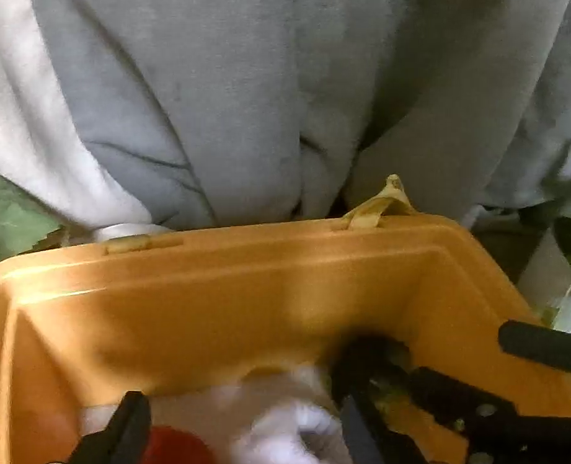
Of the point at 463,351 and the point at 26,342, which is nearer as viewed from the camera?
the point at 26,342

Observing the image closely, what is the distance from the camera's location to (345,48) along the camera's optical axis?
200mm

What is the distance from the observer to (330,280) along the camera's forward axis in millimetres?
225

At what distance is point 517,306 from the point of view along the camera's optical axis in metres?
0.197

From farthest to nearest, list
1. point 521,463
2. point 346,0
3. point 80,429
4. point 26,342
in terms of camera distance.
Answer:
point 80,429 > point 346,0 > point 26,342 > point 521,463

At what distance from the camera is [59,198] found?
21.7 cm

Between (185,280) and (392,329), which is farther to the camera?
(392,329)

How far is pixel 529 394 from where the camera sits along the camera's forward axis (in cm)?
17.3

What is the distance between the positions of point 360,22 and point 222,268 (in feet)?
0.518

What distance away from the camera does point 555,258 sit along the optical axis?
248 millimetres

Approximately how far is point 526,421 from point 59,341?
217mm

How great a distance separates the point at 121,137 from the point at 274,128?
122 millimetres

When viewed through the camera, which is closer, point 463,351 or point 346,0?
point 346,0

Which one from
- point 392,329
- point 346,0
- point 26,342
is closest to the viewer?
point 26,342

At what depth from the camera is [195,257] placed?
184 millimetres

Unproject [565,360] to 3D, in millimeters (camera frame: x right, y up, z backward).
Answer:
(138, -53, -141)

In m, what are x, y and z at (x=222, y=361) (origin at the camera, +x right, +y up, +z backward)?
(-0.041, -0.085, -0.237)

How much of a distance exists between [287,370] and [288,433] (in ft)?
0.305

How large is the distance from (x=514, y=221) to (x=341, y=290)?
0.299 m

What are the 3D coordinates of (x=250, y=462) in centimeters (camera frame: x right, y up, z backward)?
(-1.7, -12.4, -18.0)

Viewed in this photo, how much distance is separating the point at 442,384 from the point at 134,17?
21.4cm

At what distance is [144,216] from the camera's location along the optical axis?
312mm

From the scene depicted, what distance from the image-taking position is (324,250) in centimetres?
21.2
